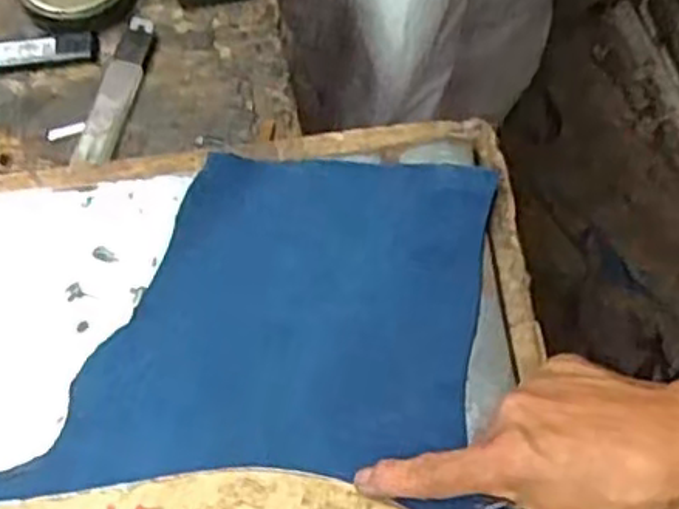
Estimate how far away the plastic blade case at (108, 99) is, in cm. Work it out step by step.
Edges: (145, 18), (90, 165)
Real size: about 9.9 cm
Size in pixels = sqrt((145 - 90)^2 + (165 - 18)^2) = 157 px
Focal length: about 880 px
Distance = focal length * real size / size in pixels = 880 * 9.9 / 157 = 55.5 cm
